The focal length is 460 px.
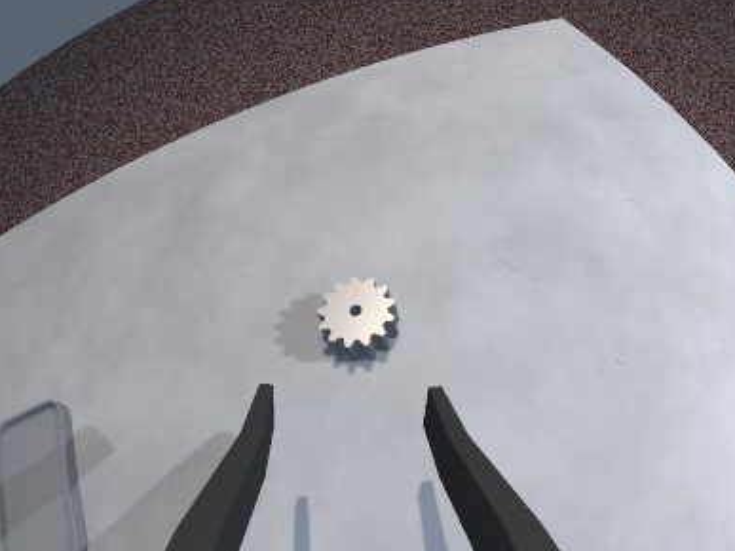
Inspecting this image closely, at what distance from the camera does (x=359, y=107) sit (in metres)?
0.365

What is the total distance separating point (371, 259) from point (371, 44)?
205.7cm

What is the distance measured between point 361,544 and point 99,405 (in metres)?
0.192

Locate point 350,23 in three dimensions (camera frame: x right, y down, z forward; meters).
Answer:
(-0.069, -1.341, 2.182)

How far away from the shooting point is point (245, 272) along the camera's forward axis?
293 mm

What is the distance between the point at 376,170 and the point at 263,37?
2.417 m

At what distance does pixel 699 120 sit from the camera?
1438mm

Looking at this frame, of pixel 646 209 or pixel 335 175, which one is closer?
pixel 646 209

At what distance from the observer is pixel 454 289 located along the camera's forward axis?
0.259 m

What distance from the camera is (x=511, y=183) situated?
0.965 ft

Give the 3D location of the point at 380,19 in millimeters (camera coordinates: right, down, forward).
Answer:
(91, -1344, 2151)

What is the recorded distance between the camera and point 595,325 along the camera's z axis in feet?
0.760

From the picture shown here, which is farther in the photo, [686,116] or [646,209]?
[686,116]

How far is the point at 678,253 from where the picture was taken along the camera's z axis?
0.800 ft

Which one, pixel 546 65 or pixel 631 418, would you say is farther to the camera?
pixel 546 65

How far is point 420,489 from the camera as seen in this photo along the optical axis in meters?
0.204

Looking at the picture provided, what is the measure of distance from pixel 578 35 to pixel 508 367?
13.99 inches
